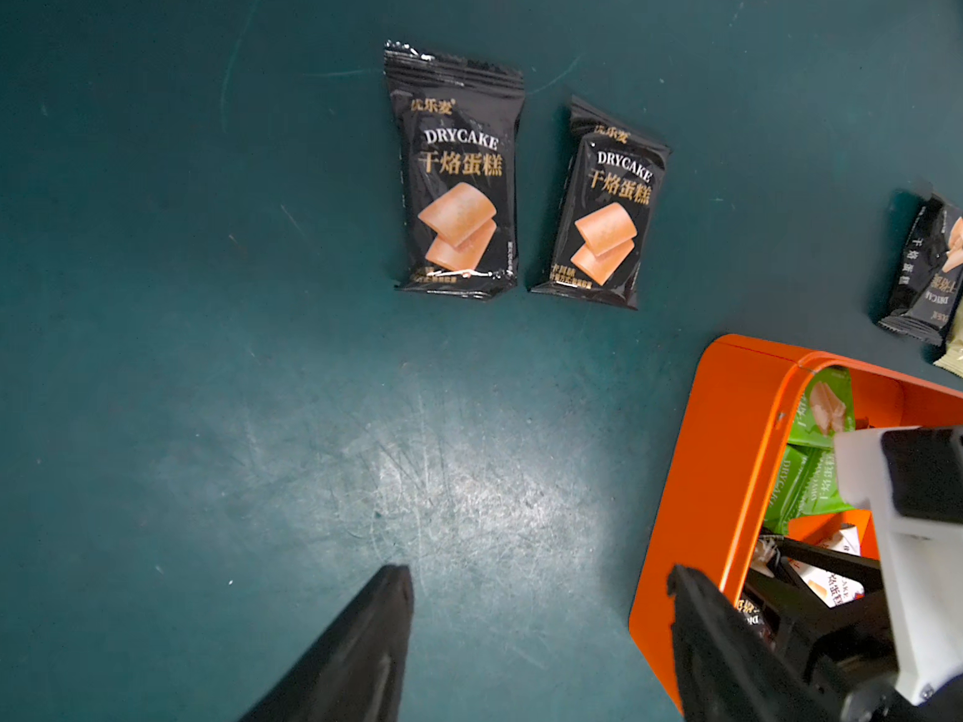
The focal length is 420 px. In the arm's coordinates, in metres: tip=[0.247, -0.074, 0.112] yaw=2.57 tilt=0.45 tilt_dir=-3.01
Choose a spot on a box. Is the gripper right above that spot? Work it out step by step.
Box: at (714, 447)
Spot straight below the gripper: (464, 436)
Offset right in the picture ≈ 0.118 m
Offset up in the picture ≈ -0.011 m
Picture right, in the arm's axes = (cos(yaw), sin(yaw)) = (cos(2.57), sin(2.57)) = (-0.841, 0.541)
Picture up, in the arm's axes = (-sin(yaw), cos(yaw)) = (-0.541, -0.841)
Move = offset right × picture right + offset up × picture up = 0.118 × (-0.841, 0.541) + (-0.011) × (-0.541, -0.841) = (-0.093, 0.073) m
Target = tip + move = (0.247, -0.074) + (-0.093, 0.073) = (0.154, -0.001) m
Length of the move = √((-0.093)² + 0.073²) = 0.118 m
Lined up (within 0.02 m)? 0.118 ≥ 0.02, so no
